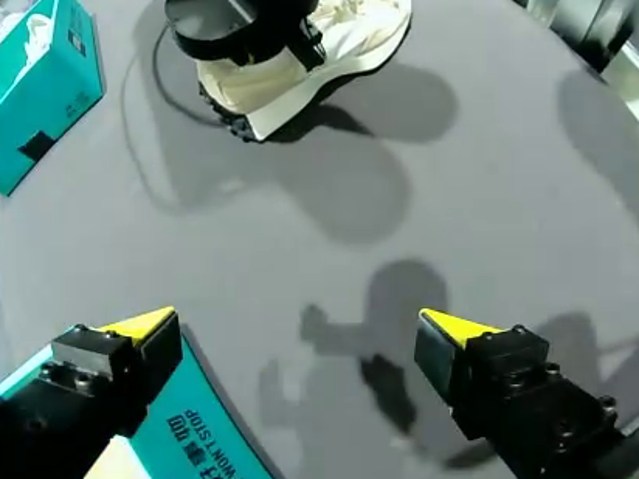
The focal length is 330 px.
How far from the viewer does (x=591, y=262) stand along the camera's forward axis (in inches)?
9.97

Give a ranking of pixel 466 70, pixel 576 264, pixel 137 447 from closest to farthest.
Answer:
pixel 137 447, pixel 576 264, pixel 466 70

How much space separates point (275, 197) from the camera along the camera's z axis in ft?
1.060

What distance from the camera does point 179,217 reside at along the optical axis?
336 mm

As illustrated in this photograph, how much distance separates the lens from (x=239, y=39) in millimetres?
185

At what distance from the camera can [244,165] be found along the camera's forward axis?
1.107 feet

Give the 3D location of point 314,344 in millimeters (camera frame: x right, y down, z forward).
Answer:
(-5, 96, 286)

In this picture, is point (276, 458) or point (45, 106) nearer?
point (276, 458)

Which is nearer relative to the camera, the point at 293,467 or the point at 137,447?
the point at 137,447

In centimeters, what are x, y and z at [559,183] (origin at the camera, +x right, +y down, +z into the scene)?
(25.4, -5.0, 27.7)

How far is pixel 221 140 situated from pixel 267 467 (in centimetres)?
35.5

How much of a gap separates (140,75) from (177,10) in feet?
1.041

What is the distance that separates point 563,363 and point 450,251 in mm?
172

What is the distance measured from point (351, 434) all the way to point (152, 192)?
1.098 feet

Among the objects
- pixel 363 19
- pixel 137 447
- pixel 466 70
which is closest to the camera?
pixel 137 447

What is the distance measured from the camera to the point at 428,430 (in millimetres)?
252

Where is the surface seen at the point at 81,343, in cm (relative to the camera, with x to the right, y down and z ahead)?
(-5.8, 2.8, 6.3)

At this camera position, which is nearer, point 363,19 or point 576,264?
point 576,264

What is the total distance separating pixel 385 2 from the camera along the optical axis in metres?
0.293

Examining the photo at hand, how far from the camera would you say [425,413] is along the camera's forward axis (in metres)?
0.256

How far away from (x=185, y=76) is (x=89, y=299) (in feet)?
1.069

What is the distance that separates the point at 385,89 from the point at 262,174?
0.541 ft

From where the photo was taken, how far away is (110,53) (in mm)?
443
